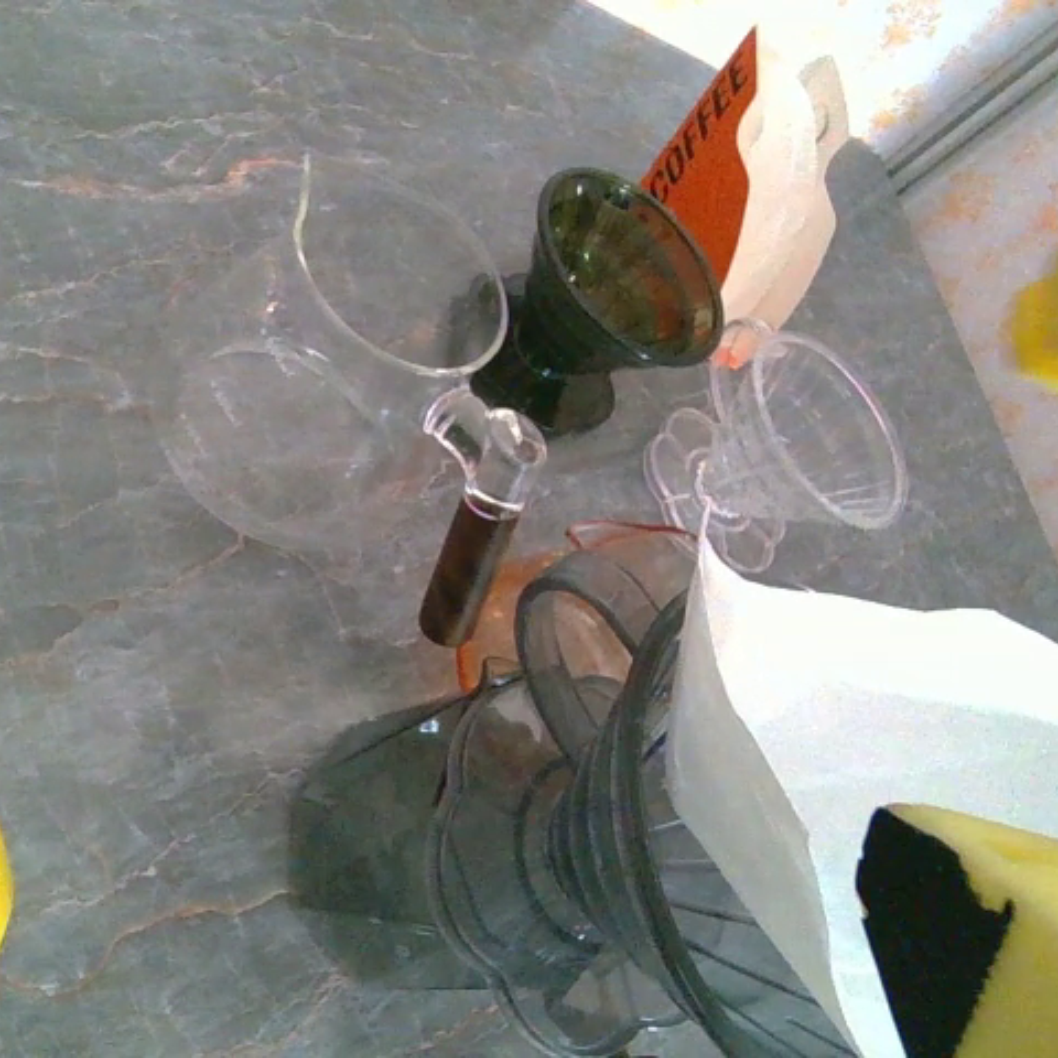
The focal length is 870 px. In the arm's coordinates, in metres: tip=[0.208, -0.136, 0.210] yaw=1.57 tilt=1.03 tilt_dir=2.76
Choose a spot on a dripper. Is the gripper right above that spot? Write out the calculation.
Dripper: pixel (585, 884)
Going straight down, the gripper lands at: (73, 929)
Error right in the picture ≈ 0.083 m
Error up in the picture ≈ 0.005 m
Picture right, in the arm's axes = (cos(yaw), sin(yaw)) = (cos(1.57), sin(1.57)) = (0.001, 1.000)
Picture up, in the arm's axes = (-sin(yaw), cos(yaw)) = (-1.000, 0.001)
Move = error right × picture right + error up × picture up = 0.083 × (0.001, 1.000) + 0.005 × (-1.000, 0.001) = (-0.005, 0.083) m
New position = tip + move = (0.208, -0.136) + (-0.005, 0.083) = (0.203, -0.053) m
Length of the move = √((-0.005)² + 0.083²) = 0.083 m
Lined up (within 0.02 m)? 0.083 ≥ 0.02, so no
